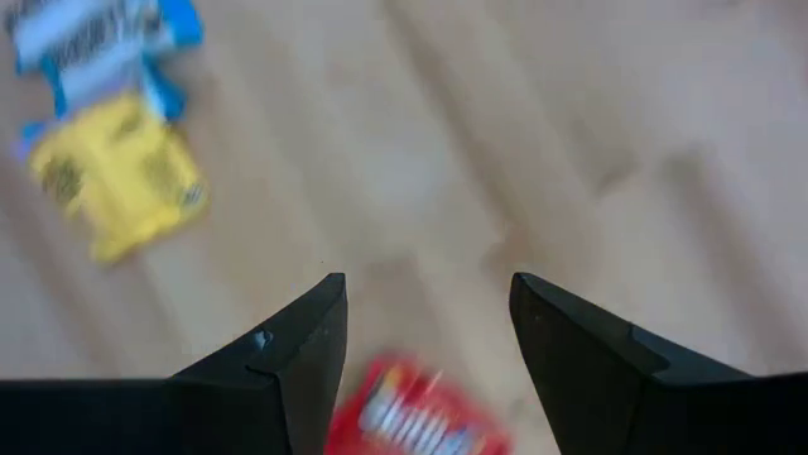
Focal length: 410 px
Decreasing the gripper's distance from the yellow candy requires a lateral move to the left.
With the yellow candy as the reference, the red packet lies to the right in the picture.
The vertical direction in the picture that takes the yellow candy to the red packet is down.
